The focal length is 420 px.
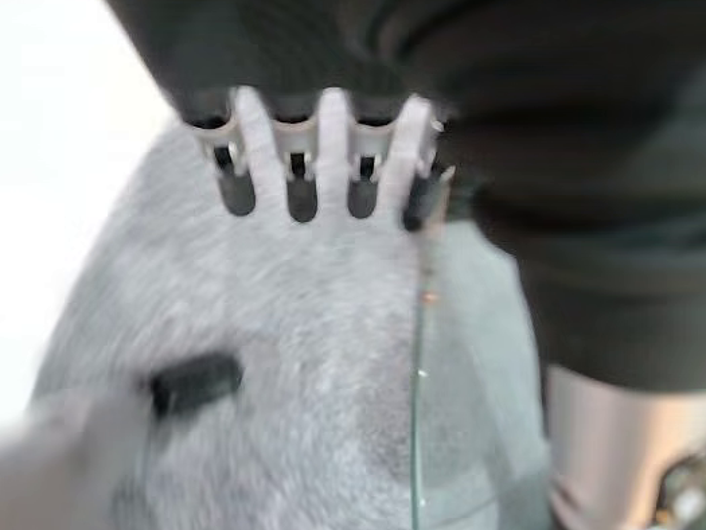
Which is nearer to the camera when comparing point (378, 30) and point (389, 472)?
point (378, 30)

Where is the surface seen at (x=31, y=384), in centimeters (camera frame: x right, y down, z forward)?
(-42.2, 15.6, 52.6)

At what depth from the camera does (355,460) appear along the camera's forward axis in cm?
59.7

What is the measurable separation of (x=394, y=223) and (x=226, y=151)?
1.918ft

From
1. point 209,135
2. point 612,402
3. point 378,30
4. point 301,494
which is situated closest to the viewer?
point 378,30

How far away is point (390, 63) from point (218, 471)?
601 mm

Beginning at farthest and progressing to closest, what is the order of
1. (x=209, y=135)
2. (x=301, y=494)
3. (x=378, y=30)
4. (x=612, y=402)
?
(x=301, y=494), (x=209, y=135), (x=612, y=402), (x=378, y=30)

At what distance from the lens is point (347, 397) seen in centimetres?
61.7

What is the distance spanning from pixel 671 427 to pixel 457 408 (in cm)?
61.8

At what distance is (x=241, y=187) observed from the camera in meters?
0.148

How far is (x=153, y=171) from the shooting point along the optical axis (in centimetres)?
63.3

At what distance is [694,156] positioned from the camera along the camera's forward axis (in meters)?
0.037

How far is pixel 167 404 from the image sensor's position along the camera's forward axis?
510 millimetres

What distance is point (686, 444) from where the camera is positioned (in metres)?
0.086

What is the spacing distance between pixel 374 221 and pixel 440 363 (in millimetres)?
252

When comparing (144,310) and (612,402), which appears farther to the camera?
(144,310)

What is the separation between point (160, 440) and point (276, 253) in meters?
0.308

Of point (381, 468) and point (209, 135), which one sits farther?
point (381, 468)

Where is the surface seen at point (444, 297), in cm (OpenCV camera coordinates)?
(14.9, 5.6, 69.8)

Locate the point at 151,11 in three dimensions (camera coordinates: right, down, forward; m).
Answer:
(-0.029, -0.036, 0.064)

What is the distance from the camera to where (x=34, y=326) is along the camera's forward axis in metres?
0.545

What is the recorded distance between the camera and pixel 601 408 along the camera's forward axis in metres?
0.087

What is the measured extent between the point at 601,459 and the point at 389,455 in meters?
0.569
